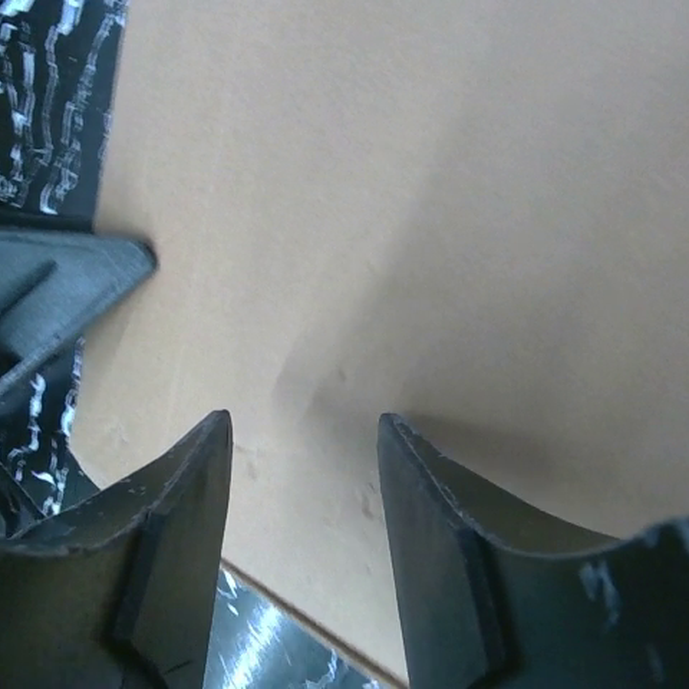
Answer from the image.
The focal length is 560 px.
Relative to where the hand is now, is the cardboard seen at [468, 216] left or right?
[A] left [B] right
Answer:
[B]
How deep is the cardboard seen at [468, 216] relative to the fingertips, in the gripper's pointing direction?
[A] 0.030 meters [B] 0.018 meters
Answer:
[A]
